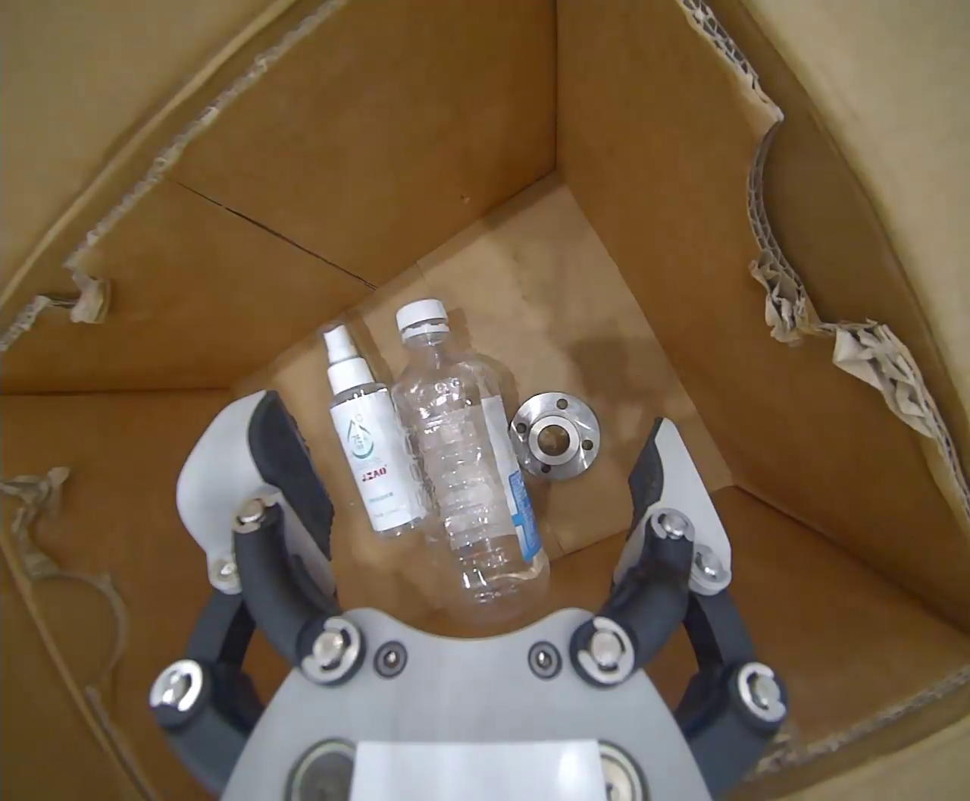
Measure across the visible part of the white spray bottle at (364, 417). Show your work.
Real size ≈ 14.3 cm
Endpoints: (331, 329), (407, 531)
Size in the image = sqrt((407 - 331)^2 + (531 - 329)^2) = 216 px
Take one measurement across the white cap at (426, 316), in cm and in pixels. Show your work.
Real size ≈ 3.1 cm
Endpoints: (396, 321), (446, 313)
Size in the image = sqrt((446 - 396)^2 + (321 - 313)^2) = 51 px
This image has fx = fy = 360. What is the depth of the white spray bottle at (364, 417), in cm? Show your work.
Distance from the camera = focal length * real size / size in the image = 360 * 14.3 / 216 = 23.8 cm
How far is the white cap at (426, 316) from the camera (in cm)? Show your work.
Distance from the camera = focal length * real size / size in the image = 360 * 3.1 / 51 = 21.9 cm
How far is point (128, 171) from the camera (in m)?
0.112
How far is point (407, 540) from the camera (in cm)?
26.2
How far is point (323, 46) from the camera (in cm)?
10.9
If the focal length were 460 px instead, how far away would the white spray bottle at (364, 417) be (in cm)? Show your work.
Distance from the camera = focal length * real size / size in the image = 460 * 14.3 / 216 = 30.5 cm
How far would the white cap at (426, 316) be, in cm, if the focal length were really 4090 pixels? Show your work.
Distance from the camera = focal length * real size / size in the image = 4090 * 3.1 / 51 = 248.6 cm
